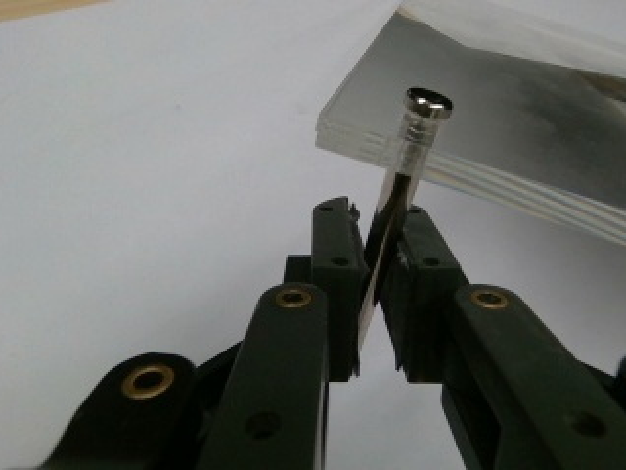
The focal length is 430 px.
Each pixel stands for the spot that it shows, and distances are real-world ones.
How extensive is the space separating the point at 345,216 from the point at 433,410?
89 mm

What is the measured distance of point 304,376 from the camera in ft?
0.18

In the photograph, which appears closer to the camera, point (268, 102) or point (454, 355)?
point (454, 355)

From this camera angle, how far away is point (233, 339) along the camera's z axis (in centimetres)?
15.6

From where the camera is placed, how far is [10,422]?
0.13 m

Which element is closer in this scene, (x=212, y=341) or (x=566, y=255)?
(x=212, y=341)

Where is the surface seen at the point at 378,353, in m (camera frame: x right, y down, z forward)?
(0.025, 0.044, 0.158)

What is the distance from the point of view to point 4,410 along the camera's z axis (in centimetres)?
13.5

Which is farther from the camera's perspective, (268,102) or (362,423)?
(268,102)

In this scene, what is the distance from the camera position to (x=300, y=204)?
0.20m

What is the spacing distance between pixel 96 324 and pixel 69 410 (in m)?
0.03

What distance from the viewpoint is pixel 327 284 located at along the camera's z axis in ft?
0.26

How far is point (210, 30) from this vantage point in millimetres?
271

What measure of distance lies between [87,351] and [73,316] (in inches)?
0.60

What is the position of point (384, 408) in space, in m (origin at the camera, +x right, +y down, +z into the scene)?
(0.025, 0.061, 0.147)

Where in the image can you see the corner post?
[413,147]

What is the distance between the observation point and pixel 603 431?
0.04 metres

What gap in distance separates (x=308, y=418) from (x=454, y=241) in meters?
0.16
